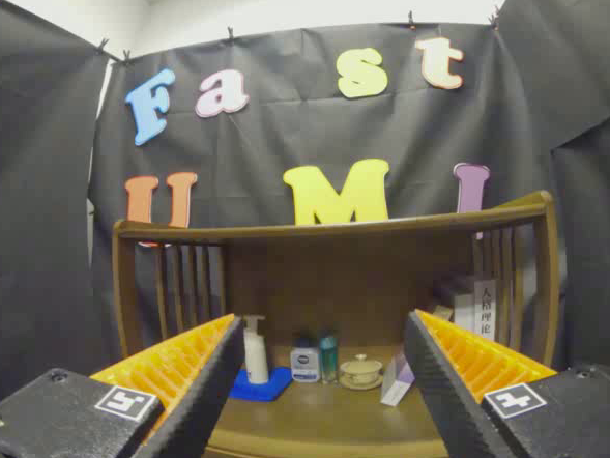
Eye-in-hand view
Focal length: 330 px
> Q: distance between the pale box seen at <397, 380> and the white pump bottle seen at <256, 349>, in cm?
28.4
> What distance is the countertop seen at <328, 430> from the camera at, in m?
0.466
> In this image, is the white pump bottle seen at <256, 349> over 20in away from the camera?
yes
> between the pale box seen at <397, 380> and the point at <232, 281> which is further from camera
point at <232, 281>
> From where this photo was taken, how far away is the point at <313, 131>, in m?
1.133
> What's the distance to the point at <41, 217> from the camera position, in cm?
91.9
